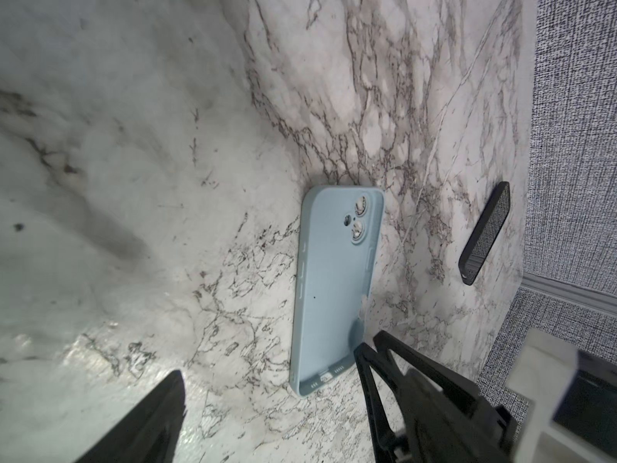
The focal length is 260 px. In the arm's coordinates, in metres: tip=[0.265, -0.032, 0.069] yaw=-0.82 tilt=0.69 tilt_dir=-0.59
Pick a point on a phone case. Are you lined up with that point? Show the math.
Phone case: at (341, 211)
Where the gripper would land if lowered vertically: (214, 306)
Gap right in the picture: about 0.096 m
Gap up in the picture: about 0.037 m
Picture right, in the arm's axes = (cos(yaw), sin(yaw)) = (cos(-0.82), sin(-0.82)) = (0.682, -0.731)
Picture up, in the arm's axes = (-sin(yaw), cos(yaw)) = (0.731, 0.682)
Move = gap right * picture right + gap up * picture up = 0.096 * (0.682, -0.731) + 0.037 * (0.731, 0.682) = (0.093, -0.045) m
Target = tip + move = (0.265, -0.032) + (0.093, -0.045) = (0.358, -0.077) m
Distance to move = sqrt(0.093^2 + (-0.045)^2) = 0.103 m
Lined up (within 0.02 m)? 0.103 >= 0.02, so no
